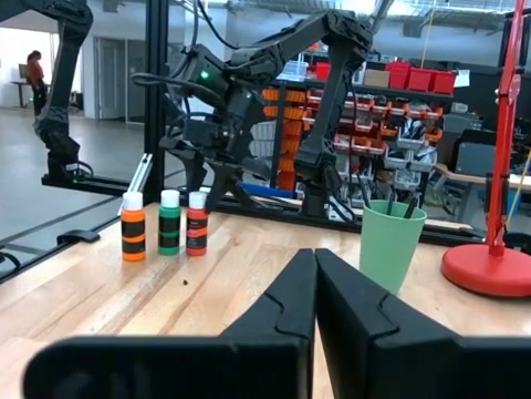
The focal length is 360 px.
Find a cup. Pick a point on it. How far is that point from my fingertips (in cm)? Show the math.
Where the fingertips would meet: pixel (311, 264), depth ≈ 10.9 cm
Cup: pixel (389, 232), depth ≈ 47.8 cm
Forward = object depth − fingertip depth = 47.8 − 10.9 = 36.9 cm
Right of the fingertips ≈ 14.0 cm
Down from the fingertips ≈ 2.1 cm
Distance = √(forward² + right² + down²) = √(36.9² + 14.0² + 2.1²) = 39.5 cm
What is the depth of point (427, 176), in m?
2.212
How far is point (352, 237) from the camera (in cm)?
72.3
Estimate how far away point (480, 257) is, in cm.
59.2
